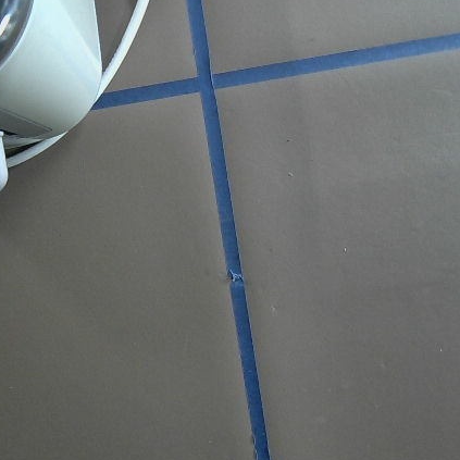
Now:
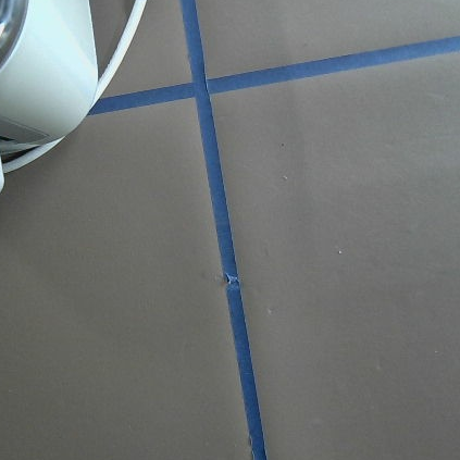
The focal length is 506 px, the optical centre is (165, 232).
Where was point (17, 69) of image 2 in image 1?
[22, 61]
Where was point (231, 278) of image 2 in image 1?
[235, 276]
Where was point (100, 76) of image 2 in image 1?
[104, 70]
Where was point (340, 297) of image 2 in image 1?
[345, 295]
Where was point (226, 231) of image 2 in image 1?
[231, 227]
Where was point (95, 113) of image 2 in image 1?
[98, 108]
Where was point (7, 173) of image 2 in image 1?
[10, 168]
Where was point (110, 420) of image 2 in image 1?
[112, 418]
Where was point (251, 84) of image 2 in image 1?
[257, 79]
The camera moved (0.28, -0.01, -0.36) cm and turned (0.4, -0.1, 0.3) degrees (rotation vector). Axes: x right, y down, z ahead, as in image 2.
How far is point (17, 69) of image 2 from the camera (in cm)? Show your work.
Match in image 1: (22, 61)
Lens distortion: small
With the camera's turn undone = (22, 61) rotated by (-0.4, 0.1, -0.3) degrees = (22, 66)
Parallax in x = 22 − 17 = 5 px, too small to triangulate
Depth by eye ≈ 18.2 cm
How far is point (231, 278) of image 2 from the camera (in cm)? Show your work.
Match in image 1: (235, 276)
Lens distortion: small
With the camera's turn undone = (235, 276) rotated by (-0.4, 0.1, -0.3) degrees = (236, 279)
Parallax in x = 236 − 231 = 5 px, too small to triangulate
Depth by eye ≈ 34.7 cm
